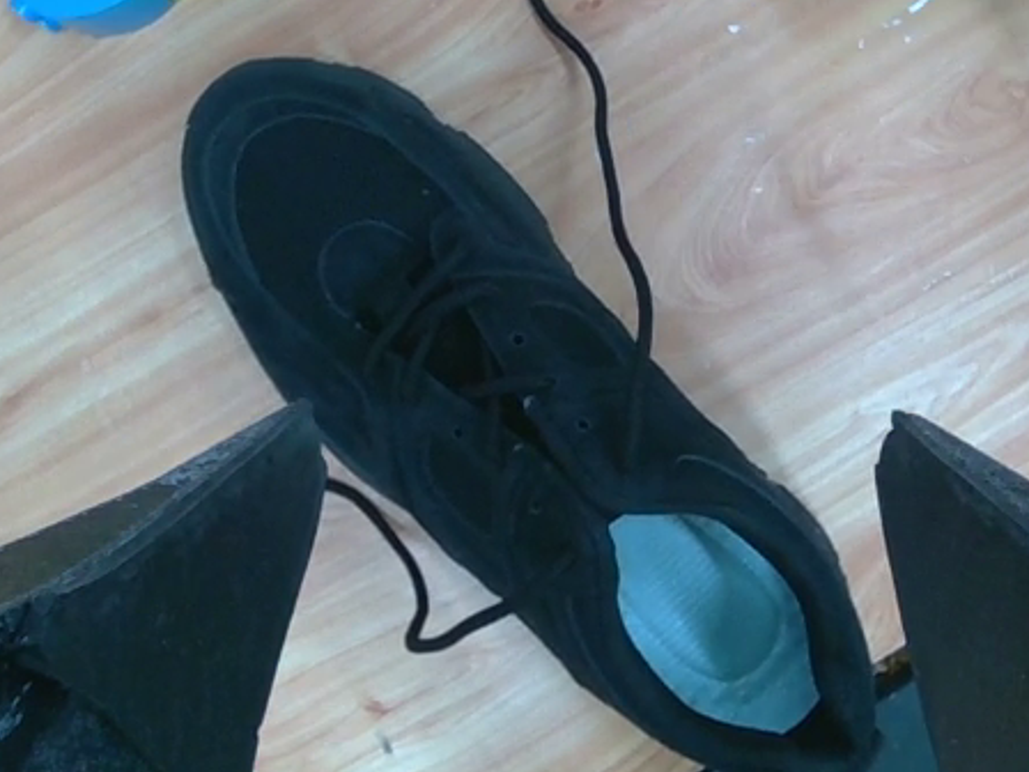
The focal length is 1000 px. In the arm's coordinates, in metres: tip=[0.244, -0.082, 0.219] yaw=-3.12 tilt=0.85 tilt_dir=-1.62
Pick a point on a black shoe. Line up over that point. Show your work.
Black shoe: at (423, 322)
Spot straight below the gripper: (559, 356)
Error right in the picture ~ -0.038 m
Error up in the picture ~ 0.008 m
Picture right, in the arm's axes = (cos(yaw), sin(yaw)) = (cos(-3.12), sin(-3.12)) = (-1.000, -0.022)
Picture up, in the arm's axes = (-sin(yaw), cos(yaw)) = (0.022, -1.000)
Move = error right * picture right + error up * picture up = -0.038 * (-1.000, -0.022) + 0.008 * (0.022, -1.000) = (0.038, -0.007) m
Goal = tip + move = (0.244, -0.082) + (0.038, -0.007) = (0.282, -0.089) m
Distance to move = sqrt(0.038**2 + (-0.007)**2) = 0.039 m
Lined up to begin with (within 0.02 m)? 0.039 >= 0.02, so no
